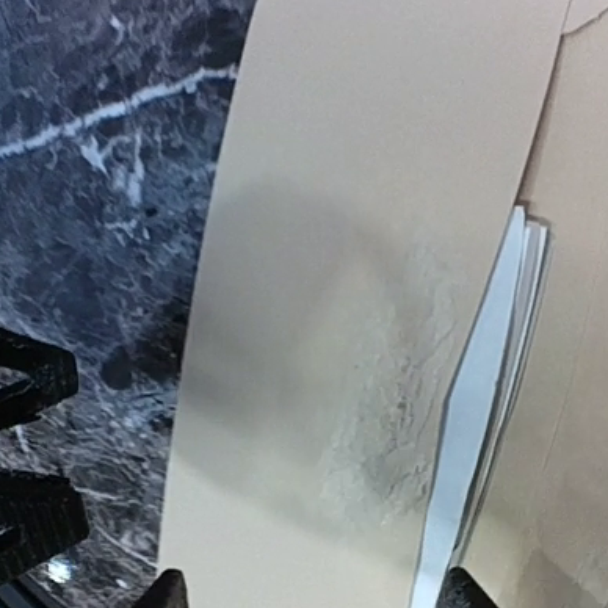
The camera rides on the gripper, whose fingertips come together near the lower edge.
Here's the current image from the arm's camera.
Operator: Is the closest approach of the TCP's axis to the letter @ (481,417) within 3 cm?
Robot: nope
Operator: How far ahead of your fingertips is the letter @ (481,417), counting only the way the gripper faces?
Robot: about 3.9 cm
